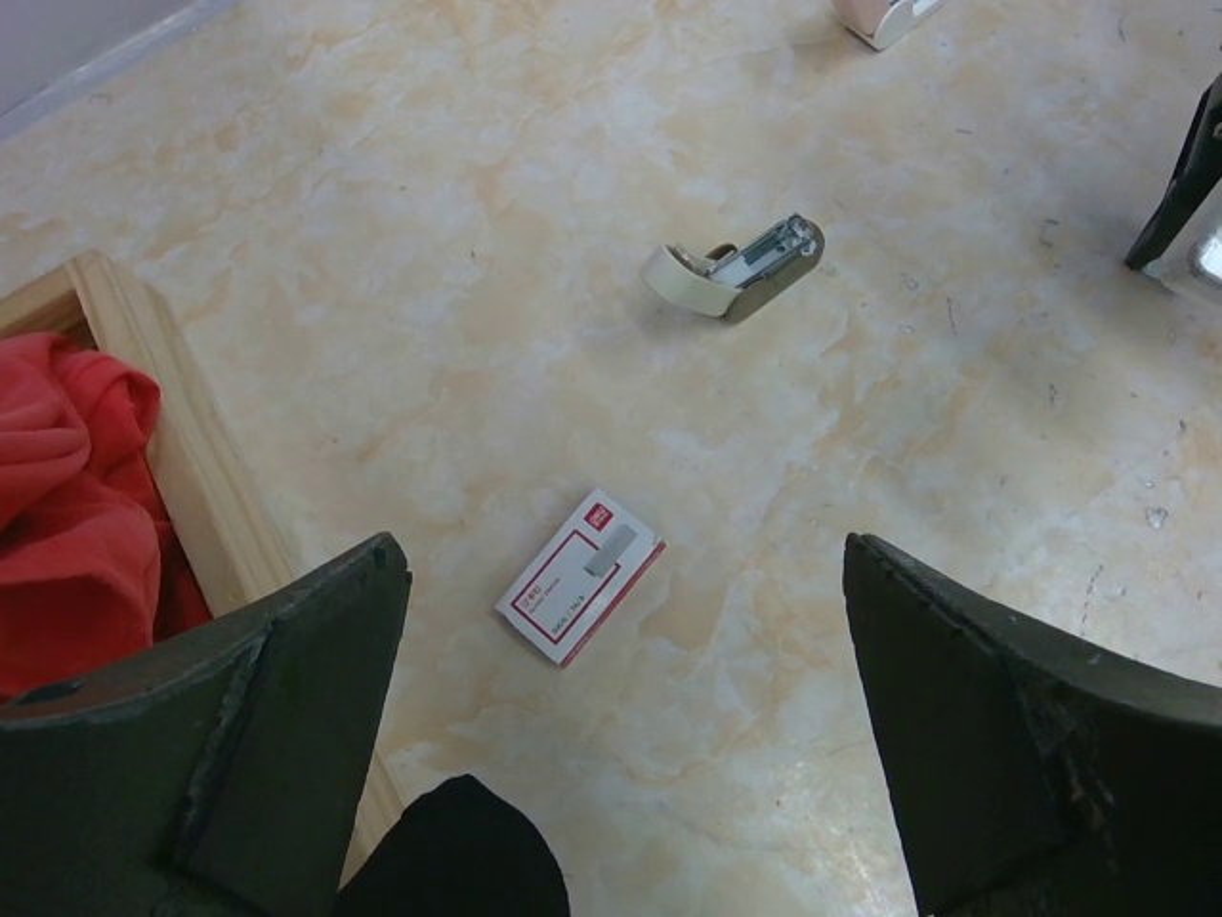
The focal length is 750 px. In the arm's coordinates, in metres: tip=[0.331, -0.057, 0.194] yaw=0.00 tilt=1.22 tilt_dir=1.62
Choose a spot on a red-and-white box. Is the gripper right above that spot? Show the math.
Red-and-white box: pixel (604, 549)
Going straight down, the gripper lands at: (693, 645)
Offset right in the picture ≈ -0.035 m
Offset up in the picture ≈ 0.039 m
Picture right, in the arm's axes = (cos(yaw), sin(yaw)) = (cos(0.00), sin(0.00)) = (1.000, 0.000)
Picture up, in the arm's axes = (-sin(yaw), cos(yaw)) = (0.000, 1.000)
Move = offset right * picture right + offset up * picture up = -0.035 * (1.000, 0.000) + 0.039 * (0.000, 1.000) = (-0.035, 0.039) m
Goal = tip + move = (0.331, -0.057) + (-0.035, 0.039) = (0.296, -0.018) m
Length of the move = sqrt((-0.035)^2 + 0.039^2) = 0.052 m
Lined up (within 0.02 m)? 0.052 >= 0.02, so no
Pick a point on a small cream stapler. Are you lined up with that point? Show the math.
Small cream stapler: pixel (875, 29)
Going straight down, the gripper lands at: (693, 645)
Offset right in the picture ≈ 0.105 m
Offset up in the picture ≈ 0.300 m
Picture right, in the arm's axes = (cos(yaw), sin(yaw)) = (cos(0.00), sin(0.00)) = (1.000, 0.000)
Picture up, in the arm's axes = (-sin(yaw), cos(yaw)) = (0.000, 1.000)
Move = offset right * picture right + offset up * picture up = 0.105 * (1.000, 0.000) + 0.300 * (0.000, 1.000) = (0.105, 0.300) m
Goal = tip + move = (0.331, -0.057) + (0.105, 0.300) = (0.436, 0.243) m
Length of the move = sqrt(0.105^2 + 0.300^2) = 0.318 m
Lined up (within 0.02 m)? 0.318 >= 0.02, so no
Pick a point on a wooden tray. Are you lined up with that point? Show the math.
Wooden tray: pixel (90, 300)
Going straight down, the gripper lands at: (693, 645)
Offset right in the picture ≈ -0.263 m
Offset up in the picture ≈ 0.149 m
Picture right, in the arm's axes = (cos(yaw), sin(yaw)) = (cos(0.00), sin(0.00)) = (1.000, 0.000)
Picture up, in the arm's axes = (-sin(yaw), cos(yaw)) = (0.000, 1.000)
Move = offset right * picture right + offset up * picture up = -0.263 * (1.000, 0.000) + 0.149 * (0.000, 1.000) = (-0.263, 0.149) m
Goal = tip + move = (0.331, -0.057) + (-0.263, 0.149) = (0.068, 0.092) m
Length of the move = sqrt((-0.263)^2 + 0.149^2) = 0.302 m
Lined up (within 0.02 m)? 0.302 >= 0.02, so no
